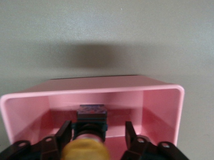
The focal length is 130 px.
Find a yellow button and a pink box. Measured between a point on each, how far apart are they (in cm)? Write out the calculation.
Yellow button: pixel (86, 150), depth ≈ 9.9 cm
Pink box: pixel (100, 89), depth ≈ 10.5 cm
Offset across the image ≈ 4.7 cm
Depth offset = 10.5 - 9.9 = 0.6 cm
Distance = √(offset across the image² + depth offset²) = √(4.7² + 0.6²) = 4.7 cm
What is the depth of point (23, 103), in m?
0.120
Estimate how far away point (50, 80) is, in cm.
16.1
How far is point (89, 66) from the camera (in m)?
0.169
